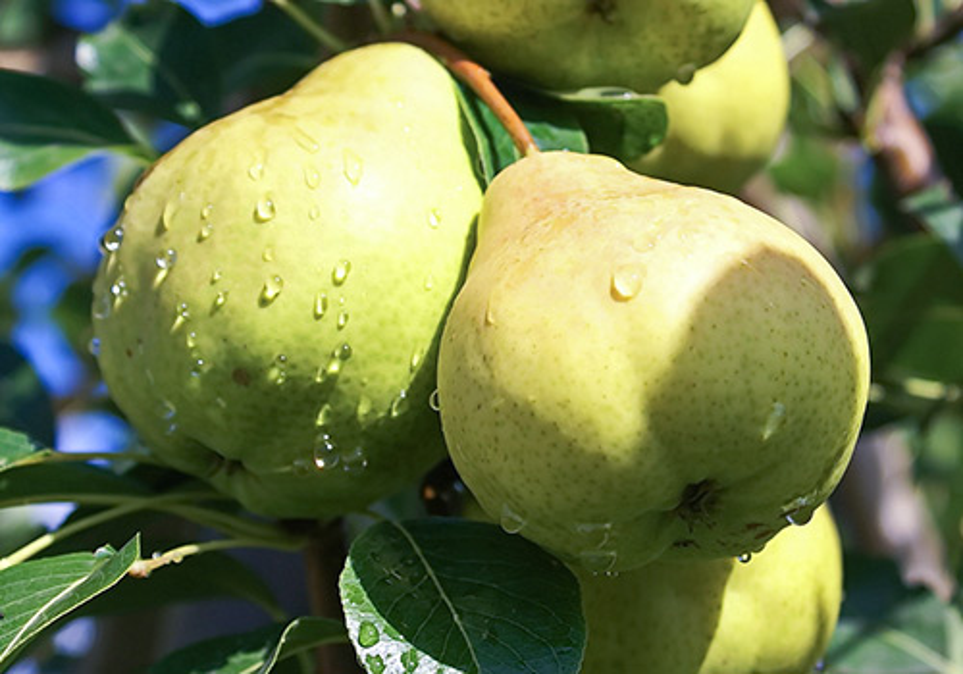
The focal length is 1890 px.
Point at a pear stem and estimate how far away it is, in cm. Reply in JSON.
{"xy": [476, 85], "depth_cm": 36.9}
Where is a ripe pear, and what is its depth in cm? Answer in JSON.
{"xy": [297, 287], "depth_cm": 33.3}
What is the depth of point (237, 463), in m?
0.363
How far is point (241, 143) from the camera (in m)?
0.344
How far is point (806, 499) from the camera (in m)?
0.320
